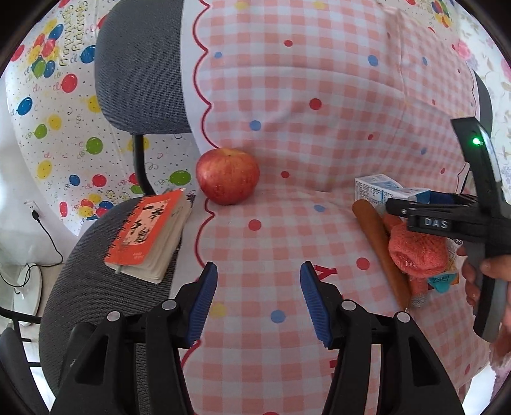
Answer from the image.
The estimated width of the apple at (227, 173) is 0.078 metres.
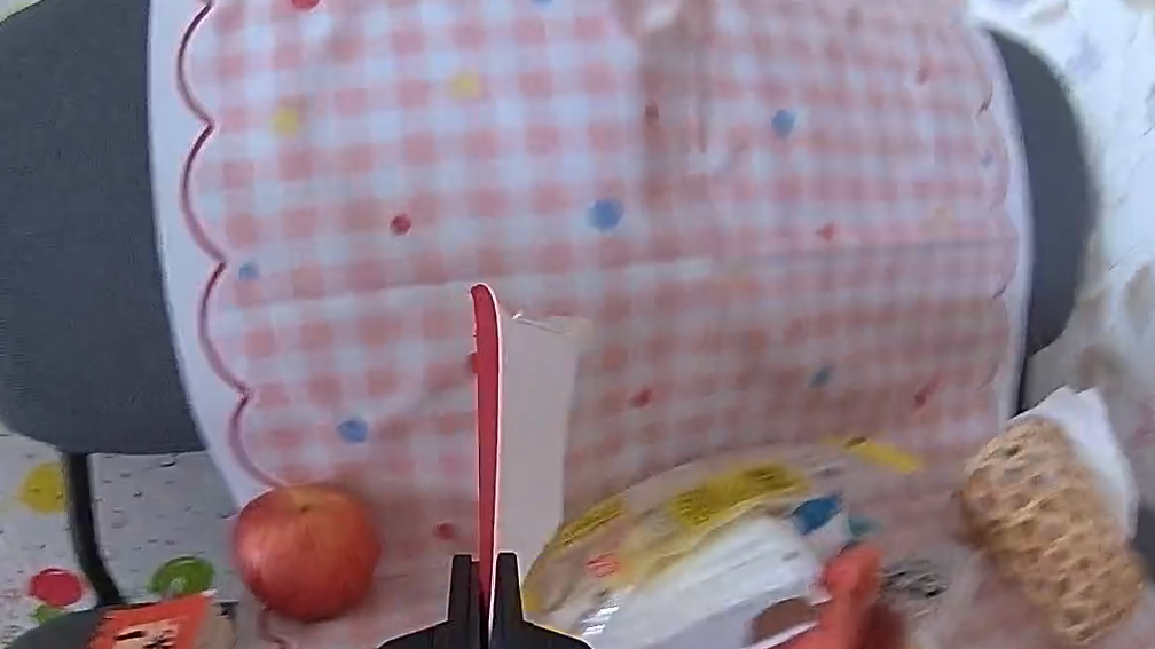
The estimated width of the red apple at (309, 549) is 0.078 metres.
